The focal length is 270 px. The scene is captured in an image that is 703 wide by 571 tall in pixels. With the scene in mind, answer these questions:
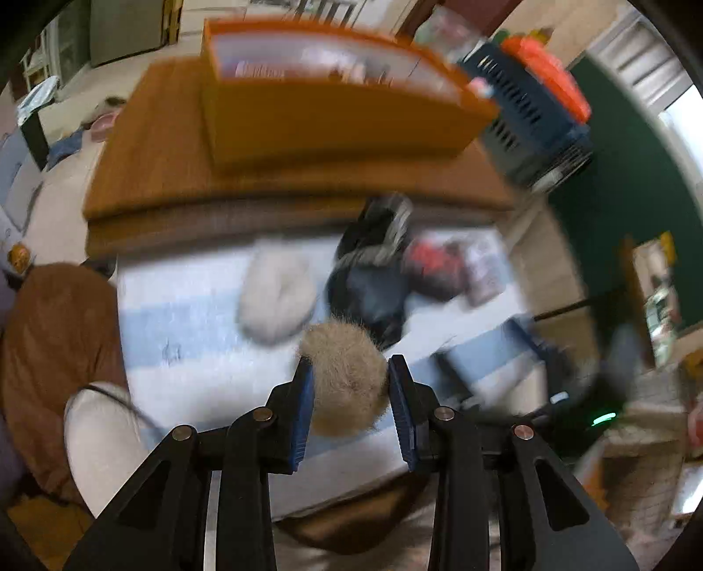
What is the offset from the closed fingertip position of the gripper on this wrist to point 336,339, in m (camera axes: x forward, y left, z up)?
(0.002, 0.006, 0.012)

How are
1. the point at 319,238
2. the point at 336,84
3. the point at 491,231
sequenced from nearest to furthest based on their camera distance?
1. the point at 336,84
2. the point at 319,238
3. the point at 491,231

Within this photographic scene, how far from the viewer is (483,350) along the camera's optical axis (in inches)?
8.79

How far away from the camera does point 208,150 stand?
144 mm

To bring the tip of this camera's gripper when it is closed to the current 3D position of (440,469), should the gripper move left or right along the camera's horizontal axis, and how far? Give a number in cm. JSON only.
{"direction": "right", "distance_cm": 2.7}

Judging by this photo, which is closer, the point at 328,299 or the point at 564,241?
the point at 328,299

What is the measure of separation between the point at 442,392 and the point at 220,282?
18.1 cm

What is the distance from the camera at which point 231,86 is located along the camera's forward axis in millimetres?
86

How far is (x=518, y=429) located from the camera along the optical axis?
0.065 metres

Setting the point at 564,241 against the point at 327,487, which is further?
the point at 564,241

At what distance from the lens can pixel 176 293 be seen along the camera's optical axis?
0.481ft

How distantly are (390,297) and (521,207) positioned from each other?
0.830m

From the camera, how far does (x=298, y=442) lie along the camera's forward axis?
75mm

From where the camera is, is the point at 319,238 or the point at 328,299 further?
the point at 319,238

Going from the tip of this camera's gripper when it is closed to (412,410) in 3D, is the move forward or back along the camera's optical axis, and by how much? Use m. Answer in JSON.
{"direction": "back", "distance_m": 0.049}

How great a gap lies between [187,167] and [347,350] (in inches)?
5.82

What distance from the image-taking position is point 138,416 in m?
0.113

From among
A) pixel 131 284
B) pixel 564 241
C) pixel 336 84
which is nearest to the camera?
pixel 336 84

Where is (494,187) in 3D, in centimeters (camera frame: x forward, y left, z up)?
(25.7, -16.6, 12.0)

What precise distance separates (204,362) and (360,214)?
0.141 m

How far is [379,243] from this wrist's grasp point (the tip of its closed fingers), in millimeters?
75

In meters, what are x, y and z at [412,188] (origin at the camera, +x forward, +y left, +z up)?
(0.198, -0.050, 0.083)

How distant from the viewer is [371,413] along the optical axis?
11.7 centimetres

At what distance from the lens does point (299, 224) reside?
0.173 m

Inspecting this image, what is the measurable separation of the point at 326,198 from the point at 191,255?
100 mm

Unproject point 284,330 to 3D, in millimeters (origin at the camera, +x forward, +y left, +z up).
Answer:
(149, 36, -21)

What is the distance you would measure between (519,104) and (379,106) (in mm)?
648
